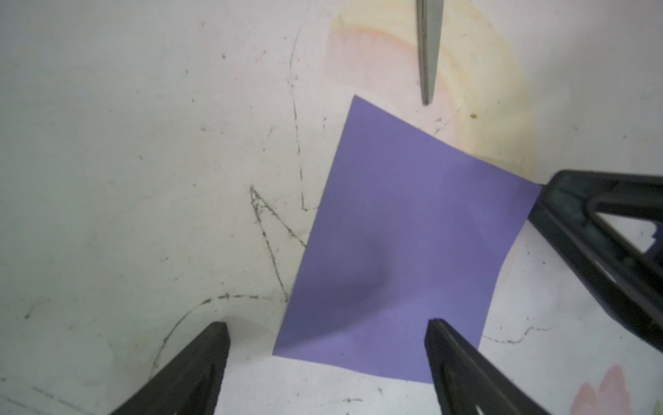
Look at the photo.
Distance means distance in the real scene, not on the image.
The direct distance between the spot at pixel [87, 219] and the spot at pixel [599, 88] works out to 0.29 m.
The direct distance between the spot at pixel [521, 162] and the spot at pixel [313, 361] works out to 0.16 m.
The direct distance between the spot at pixel [355, 363] and the spot at pixel [354, 167] works out to 0.09 m.
From the look of it, the spot at pixel [355, 363] is 0.11 m from the camera.
The scene depth at the spot at pixel [521, 162] is 0.14 m.
Comparing the spot at pixel [599, 88] with the spot at pixel [423, 141], the nearer to the camera is the spot at pixel [423, 141].
